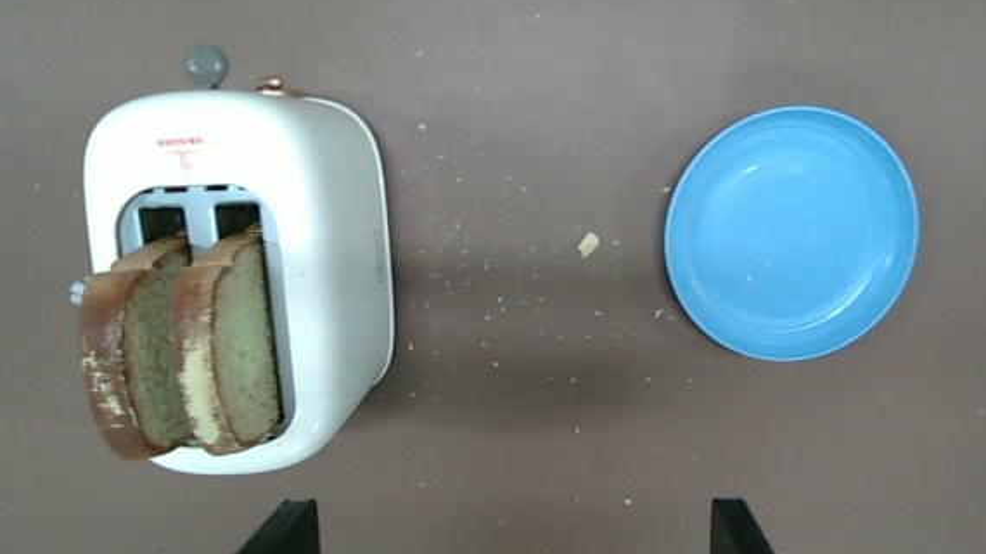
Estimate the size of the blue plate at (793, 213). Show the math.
True size ≈ 19.7 cm
Edges: (665, 232), (917, 232)
Apparent size = 917 − 665 = 252 px
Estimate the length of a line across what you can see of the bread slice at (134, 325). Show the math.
True size ≈ 10.2 cm
Edges: (134, 252), (136, 458)
Apparent size = √((136 − 134)² + (458 − 252)²) = 206 px
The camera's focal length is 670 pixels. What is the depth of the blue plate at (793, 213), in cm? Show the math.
Distance = focal length × true size ÷ apparent size = 670 × 19.7 ÷ 252 = 52.4 cm
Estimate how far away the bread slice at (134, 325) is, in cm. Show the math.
Distance = focal length × true size ÷ apparent size = 670 × 10.2 ÷ 206 = 33.2 cm
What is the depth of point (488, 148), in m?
0.519
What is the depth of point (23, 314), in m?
0.530
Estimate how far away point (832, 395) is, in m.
0.563
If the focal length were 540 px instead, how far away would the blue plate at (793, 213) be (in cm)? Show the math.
Distance = focal length × true size ÷ apparent size = 540 × 19.7 ÷ 252 = 42.2 cm
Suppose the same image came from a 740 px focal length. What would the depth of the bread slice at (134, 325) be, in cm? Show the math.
Distance = focal length × true size ÷ apparent size = 740 × 10.2 ÷ 206 = 36.6 cm
